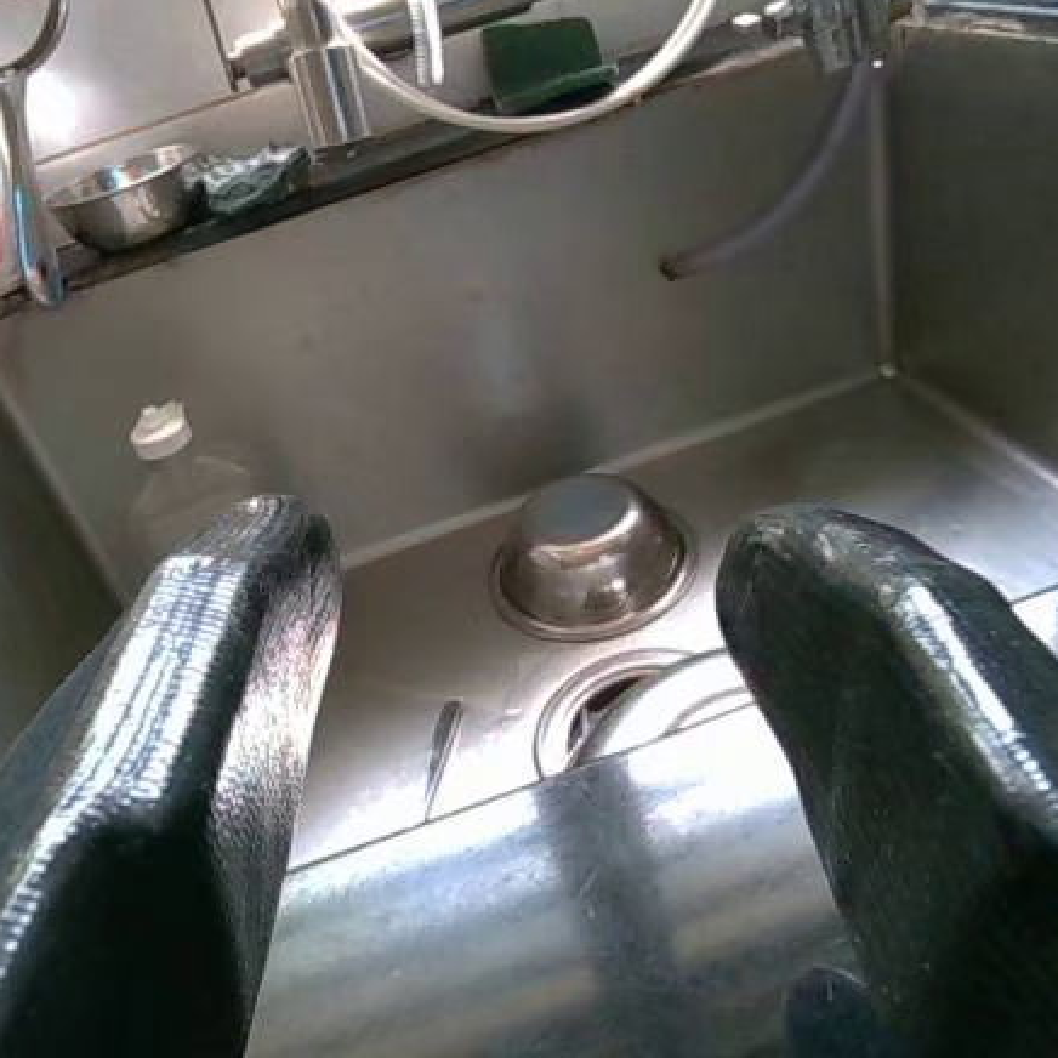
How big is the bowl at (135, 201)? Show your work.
True size ≈ 7.2 cm
Endpoints: (66, 227), (195, 180)
Size in the image = √((195 − 66)² + (227 − 180)²) = 137 px
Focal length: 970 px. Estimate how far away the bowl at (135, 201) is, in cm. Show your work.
Depth = focal length × true size ÷ size in the image = 970 × 7.2 ÷ 137 = 51.0 cm
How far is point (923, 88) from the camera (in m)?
0.51
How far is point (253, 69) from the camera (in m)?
0.49
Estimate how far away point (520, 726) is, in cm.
48.6
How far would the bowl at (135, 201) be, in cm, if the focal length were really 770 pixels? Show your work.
Depth = focal length × true size ÷ size in the image = 770 × 7.2 ÷ 137 = 40.5 cm
